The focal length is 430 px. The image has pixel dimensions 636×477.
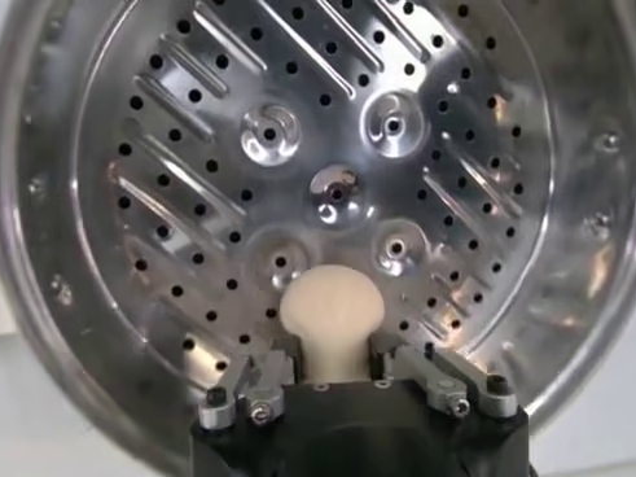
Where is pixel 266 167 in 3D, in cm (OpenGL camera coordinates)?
(-2.8, 3.8, -23.1)

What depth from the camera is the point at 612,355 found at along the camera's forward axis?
498 millimetres

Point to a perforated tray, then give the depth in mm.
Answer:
(207, 195), 228 mm

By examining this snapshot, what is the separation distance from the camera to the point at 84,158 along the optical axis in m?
0.200

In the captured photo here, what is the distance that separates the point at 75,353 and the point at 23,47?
12.0 cm

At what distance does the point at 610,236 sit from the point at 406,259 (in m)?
0.108

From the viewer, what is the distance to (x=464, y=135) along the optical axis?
25.0 cm

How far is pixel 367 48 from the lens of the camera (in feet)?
0.756

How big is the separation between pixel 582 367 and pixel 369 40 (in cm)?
20.3

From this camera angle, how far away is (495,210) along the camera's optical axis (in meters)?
0.261

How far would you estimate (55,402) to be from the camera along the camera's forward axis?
0.402 metres

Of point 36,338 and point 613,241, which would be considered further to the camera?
point 613,241

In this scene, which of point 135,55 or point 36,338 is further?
point 135,55

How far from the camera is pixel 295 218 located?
240 millimetres

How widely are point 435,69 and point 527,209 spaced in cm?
10.1

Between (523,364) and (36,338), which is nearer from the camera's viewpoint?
(36,338)

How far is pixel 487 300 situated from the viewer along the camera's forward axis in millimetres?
269

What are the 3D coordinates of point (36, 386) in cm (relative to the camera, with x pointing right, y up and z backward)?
(-26.7, -14.0, -39.6)
